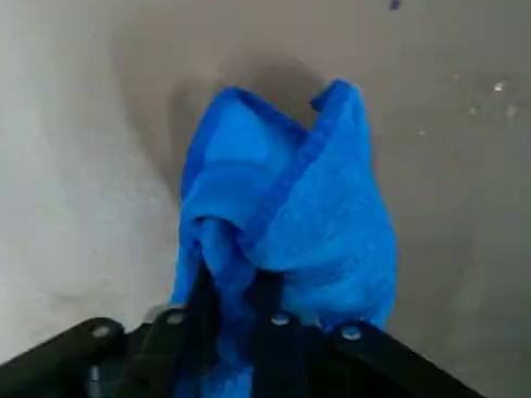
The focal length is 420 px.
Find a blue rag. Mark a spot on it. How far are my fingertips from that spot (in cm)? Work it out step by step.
Where the fingertips would meet: at (240, 286), depth ≈ 15.6 cm
Blue rag: at (280, 197), depth ≈ 12.4 cm
Forward = object depth − fingertip depth = 12.4 − 15.6 = -3.2 cm
Right of the fingertips ≈ 1.4 cm
Down from the fingertips ≈ -3.7 cm
Straight-line distance = √(forward² + right² + down²) = √((-3.2)² + 1.4² + (-3.7)²) = 5.1 cm
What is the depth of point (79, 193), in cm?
15.8
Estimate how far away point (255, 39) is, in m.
0.138
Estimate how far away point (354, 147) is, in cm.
13.0
